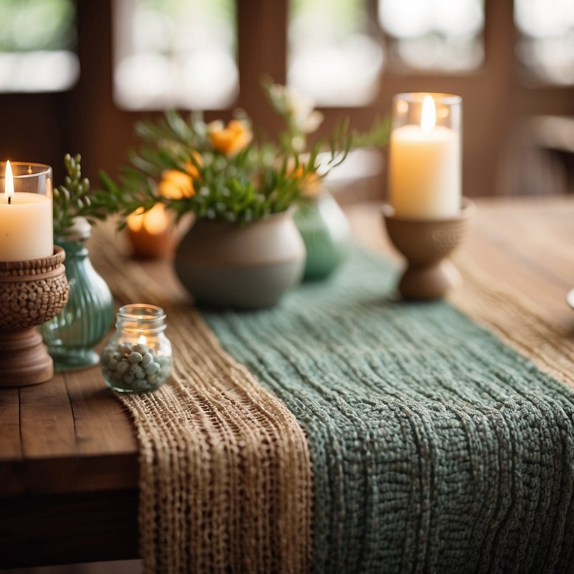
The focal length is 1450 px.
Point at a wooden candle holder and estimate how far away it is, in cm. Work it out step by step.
Position in the image: (10, 314)
Edge pixels: (3, 262), (16, 386)
Apparent size = √((16 − 3)² + (386 − 262)²) = 125 px
Real size ≈ 11.0 cm
Distance = focal length × real size ÷ apparent size = 1450 × 11.0 ÷ 125 = 127.6 cm
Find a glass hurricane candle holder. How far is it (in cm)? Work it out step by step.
Position in the image: (426, 156)
Edge pixels: (424, 217), (427, 92)
Apparent size = √((427 − 424)² + (217 − 92)²) = 125 px
Real size ≈ 13.7 cm
Distance = focal length × real size ÷ apparent size = 1450 × 13.7 ÷ 125 = 158.9 cm
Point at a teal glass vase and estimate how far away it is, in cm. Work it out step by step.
Position in the image: (79, 307)
Edge pixels: (74, 369), (84, 220)
Apparent size = √((84 − 74)² + (369 − 220)²) = 149 px
Real size ≈ 14.2 cm
Distance = focal length × real size ÷ apparent size = 1450 × 14.2 ÷ 149 = 138.2 cm
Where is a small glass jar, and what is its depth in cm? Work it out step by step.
Position in the image: (138, 350)
Edge pixels: (130, 392), (146, 303)
Apparent size = √((146 − 130)² + (392 − 303)²) = 90 px
Real size ≈ 8.0 cm
Distance = focal length × real size ÷ apparent size = 1450 × 8.0 ÷ 90 = 128.9 cm
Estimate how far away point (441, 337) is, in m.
1.47
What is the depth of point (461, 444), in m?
1.24
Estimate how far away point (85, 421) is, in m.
1.24
